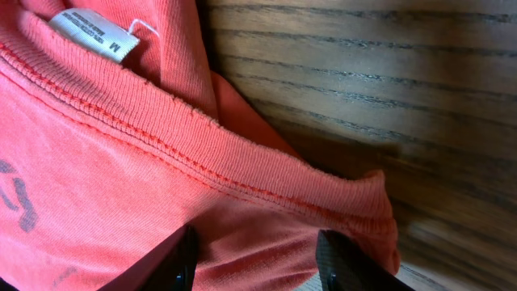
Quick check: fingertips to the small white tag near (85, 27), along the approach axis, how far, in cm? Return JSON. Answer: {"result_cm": 2.1}
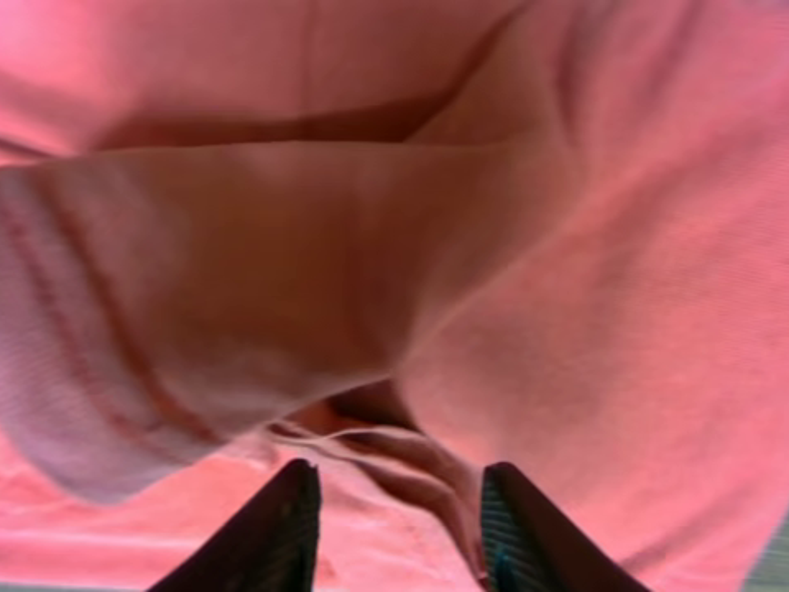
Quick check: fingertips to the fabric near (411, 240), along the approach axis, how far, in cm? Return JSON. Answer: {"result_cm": 5.4}
